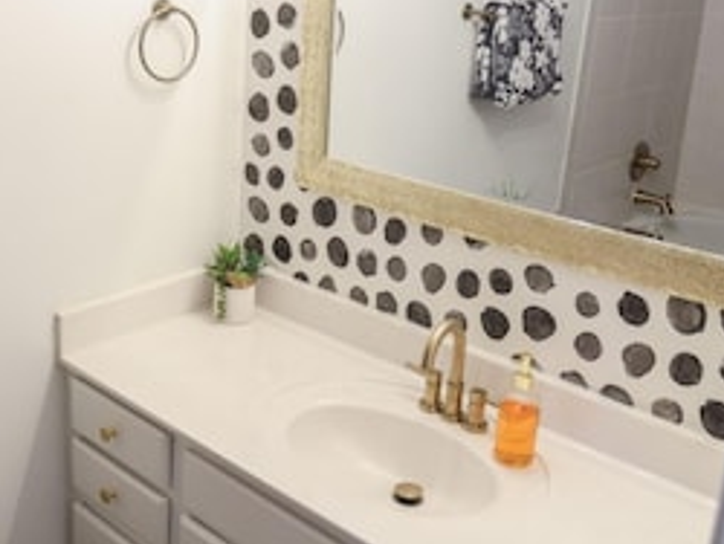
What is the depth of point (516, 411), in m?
1.688
